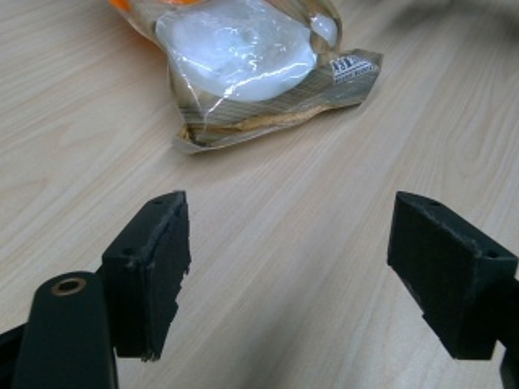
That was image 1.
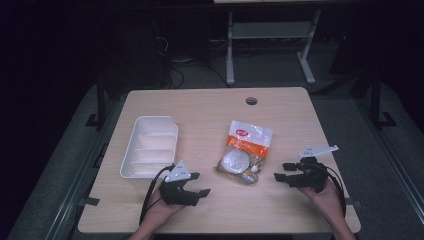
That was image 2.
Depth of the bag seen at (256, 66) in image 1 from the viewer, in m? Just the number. 0.185
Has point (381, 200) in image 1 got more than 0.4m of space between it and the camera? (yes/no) no
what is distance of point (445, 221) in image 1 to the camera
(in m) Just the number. 0.080
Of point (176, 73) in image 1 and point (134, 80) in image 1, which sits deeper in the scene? point (134, 80) in image 1
